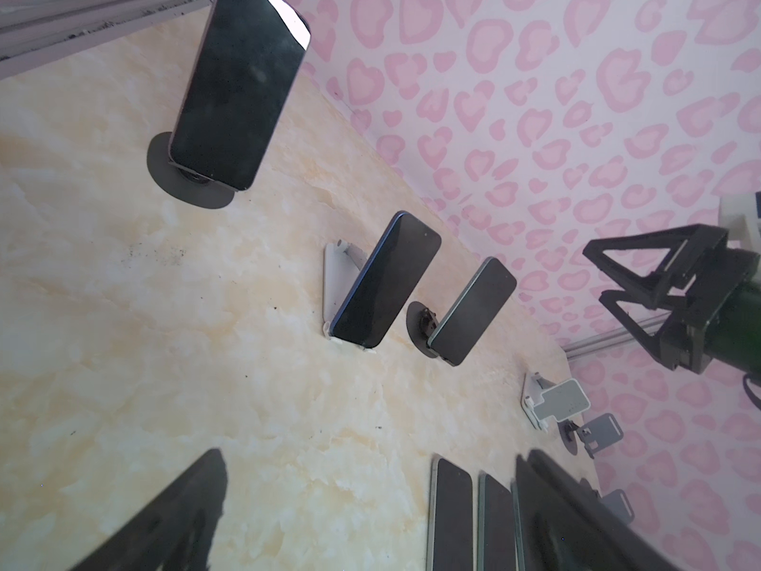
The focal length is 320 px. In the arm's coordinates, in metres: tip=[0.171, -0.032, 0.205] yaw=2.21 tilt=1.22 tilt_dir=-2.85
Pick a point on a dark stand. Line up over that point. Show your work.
Dark stand: at (204, 193)
Going straight down, the gripper lands at: (161, 504)
Error right in the image ≈ -0.046 m (measured parallel to the ground, though from here the point appears right of the landing spot)
Error up in the image ≈ 0.250 m
Image right, in the arm's axes = (cos(yaw), sin(yaw)) = (cos(2.21), sin(2.21)) = (-0.597, 0.803)
Image up, in the arm's axes = (-sin(yaw), cos(yaw)) = (-0.803, -0.597)
Move = error right * image right + error up * image up = -0.046 * (-0.597, 0.803) + 0.250 * (-0.803, -0.597) = (-0.173, -0.186) m
Target = tip + move = (0.171, -0.032) + (-0.173, -0.186) = (-0.002, -0.218) m
Distance to move = sqrt((-0.173)^2 + (-0.186)^2) = 0.254 m
Already lined up (within 0.02 m)? 0.254 >= 0.02, so no
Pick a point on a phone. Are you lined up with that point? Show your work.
Phone: at (258, 34)
Going straight down, the gripper lands at: (161, 504)
Error right in the image ≈ -0.068 m (measured parallel to the ground, though from here the point appears right of the landing spot)
Error up in the image ≈ 0.284 m
Image right, in the arm's axes = (cos(yaw), sin(yaw)) = (cos(2.21), sin(2.21)) = (-0.597, 0.803)
Image up, in the arm's axes = (-sin(yaw), cos(yaw)) = (-0.803, -0.597)
Move = error right * image right + error up * image up = -0.068 * (-0.597, 0.803) + 0.284 * (-0.803, -0.597) = (-0.187, -0.224) m
Target = tip + move = (0.171, -0.032) + (-0.187, -0.224) = (-0.016, -0.256) m
Distance to move = sqrt((-0.187)^2 + (-0.224)^2) = 0.292 m
Lined up (within 0.02 m)? 0.292 >= 0.02, so no
